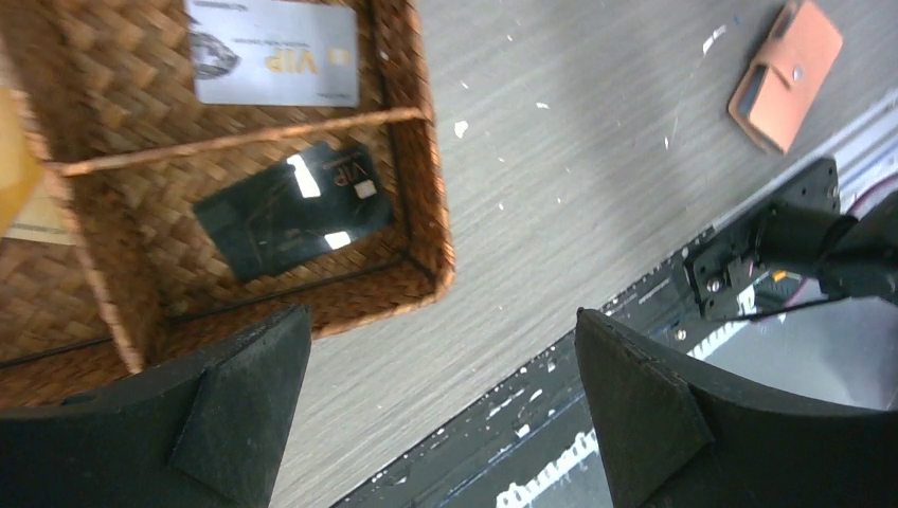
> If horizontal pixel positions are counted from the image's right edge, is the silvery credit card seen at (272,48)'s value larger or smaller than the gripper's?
Larger.
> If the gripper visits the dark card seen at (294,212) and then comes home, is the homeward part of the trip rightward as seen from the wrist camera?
Yes.
